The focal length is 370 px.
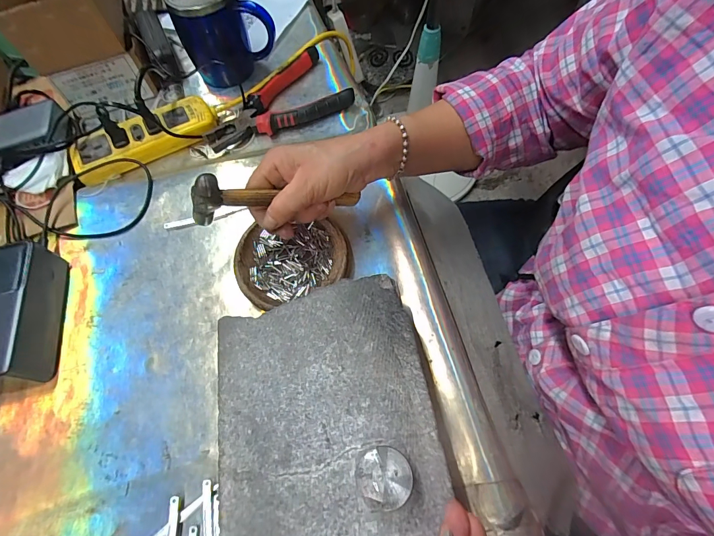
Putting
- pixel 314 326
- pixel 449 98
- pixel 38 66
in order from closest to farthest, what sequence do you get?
pixel 314 326 < pixel 449 98 < pixel 38 66

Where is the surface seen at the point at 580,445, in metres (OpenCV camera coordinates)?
(0.194, 0.153, 0.340)

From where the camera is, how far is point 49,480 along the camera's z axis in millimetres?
304

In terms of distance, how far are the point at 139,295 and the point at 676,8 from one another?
0.456m

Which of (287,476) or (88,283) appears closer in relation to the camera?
(287,476)

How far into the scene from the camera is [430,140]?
0.347 metres

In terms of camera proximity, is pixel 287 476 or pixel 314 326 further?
pixel 314 326

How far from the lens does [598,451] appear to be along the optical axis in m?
0.321

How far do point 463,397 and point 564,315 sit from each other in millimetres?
106

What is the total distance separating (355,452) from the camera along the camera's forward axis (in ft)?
0.856

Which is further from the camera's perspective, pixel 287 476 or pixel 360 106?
pixel 360 106

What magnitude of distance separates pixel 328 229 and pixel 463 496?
25.6cm

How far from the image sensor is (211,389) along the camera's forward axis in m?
0.334

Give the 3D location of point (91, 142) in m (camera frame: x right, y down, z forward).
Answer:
(-0.322, -0.154, 0.430)

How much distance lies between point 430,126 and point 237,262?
0.746ft

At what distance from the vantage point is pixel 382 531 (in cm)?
24.2

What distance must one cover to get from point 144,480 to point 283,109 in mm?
427

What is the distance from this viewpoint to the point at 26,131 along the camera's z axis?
417 millimetres

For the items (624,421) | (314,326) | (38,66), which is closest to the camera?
(624,421)

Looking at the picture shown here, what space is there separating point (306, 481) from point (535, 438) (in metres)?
0.208

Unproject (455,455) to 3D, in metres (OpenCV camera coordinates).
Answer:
(0.079, 0.150, 0.310)

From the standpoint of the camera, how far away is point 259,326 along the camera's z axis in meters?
0.298

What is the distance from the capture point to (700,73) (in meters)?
0.193
